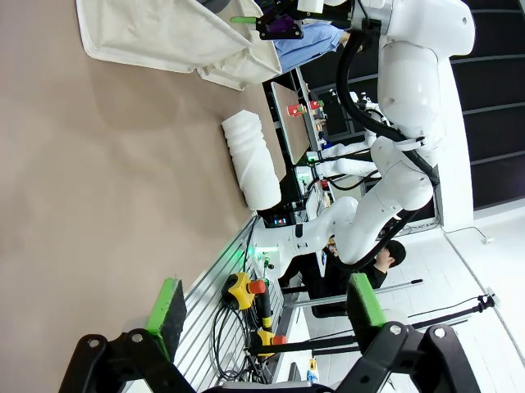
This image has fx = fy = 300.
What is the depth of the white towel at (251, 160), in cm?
62.7
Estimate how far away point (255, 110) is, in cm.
91.1
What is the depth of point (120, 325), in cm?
25.9
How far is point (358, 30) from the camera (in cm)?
33.3
